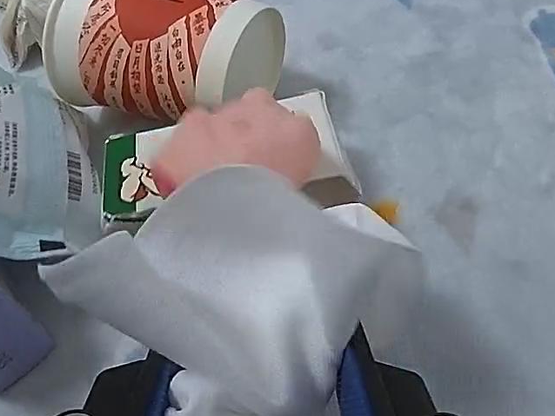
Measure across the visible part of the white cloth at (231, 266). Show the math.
Physical size ≈ 5.3 cm
Edge pixels: (183, 187), (320, 411)
Size in the image = √((320 - 183)² + (411 - 187)²) = 263 px
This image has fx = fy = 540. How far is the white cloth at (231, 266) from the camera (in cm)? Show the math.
Distance from the camera = focal length × physical size / size in the image = 540 × 5.3 / 263 = 10.9 cm
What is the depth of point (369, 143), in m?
0.204
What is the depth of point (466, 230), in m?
0.173
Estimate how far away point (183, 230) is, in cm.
10.6
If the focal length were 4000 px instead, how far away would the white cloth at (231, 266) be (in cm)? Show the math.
Distance from the camera = focal length × physical size / size in the image = 4000 × 5.3 / 263 = 80.6 cm
